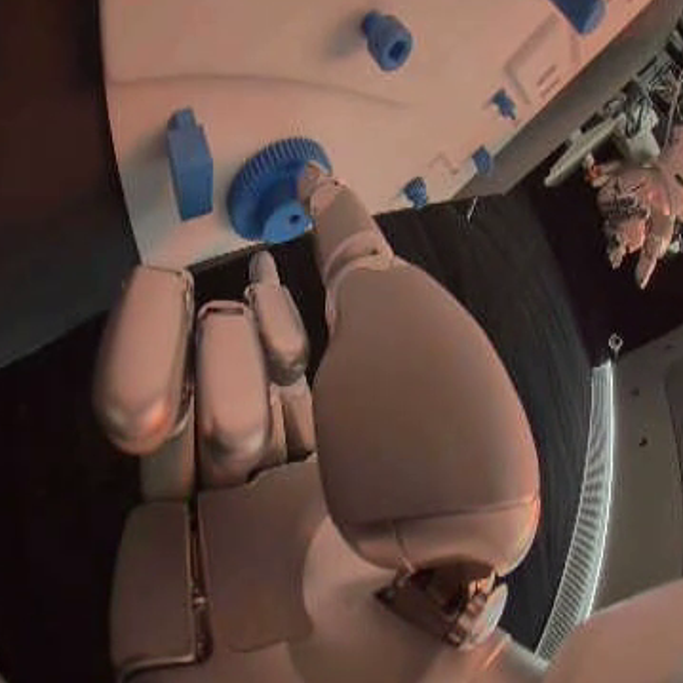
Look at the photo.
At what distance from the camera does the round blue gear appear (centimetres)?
roughly 12.0 cm
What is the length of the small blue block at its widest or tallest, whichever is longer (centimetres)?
roughly 3.2 cm
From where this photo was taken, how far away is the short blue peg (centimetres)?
roughly 6.0 cm
